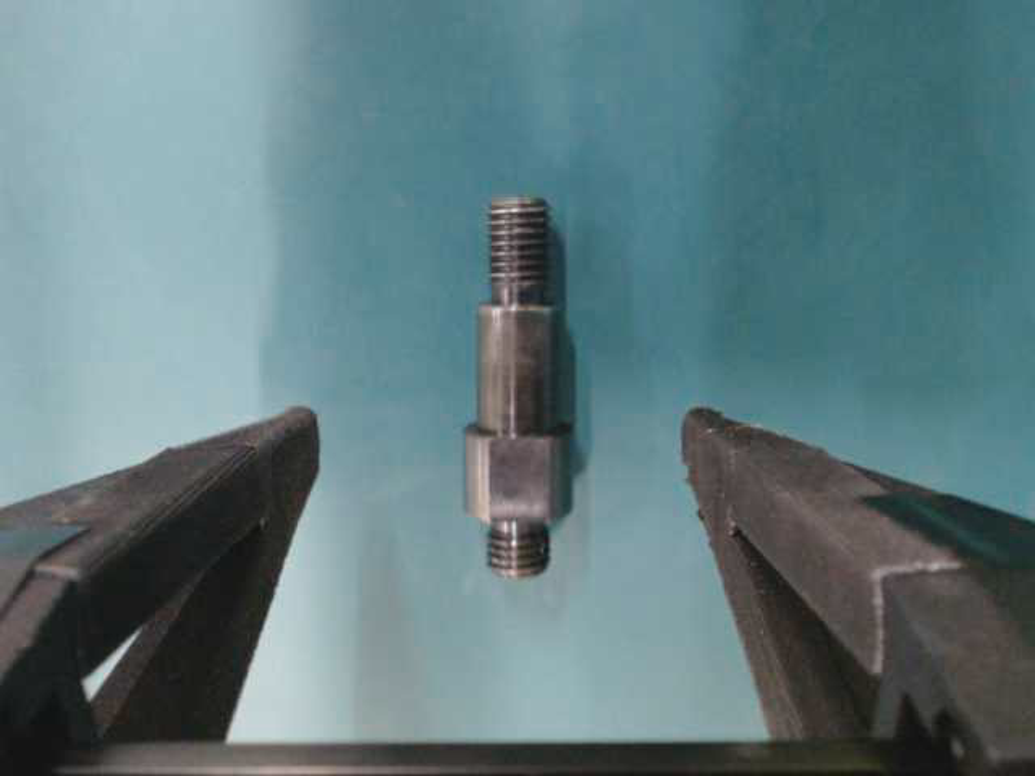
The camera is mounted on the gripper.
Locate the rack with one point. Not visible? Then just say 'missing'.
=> missing
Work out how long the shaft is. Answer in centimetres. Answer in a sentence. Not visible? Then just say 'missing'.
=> That's around 6.7 centimetres.
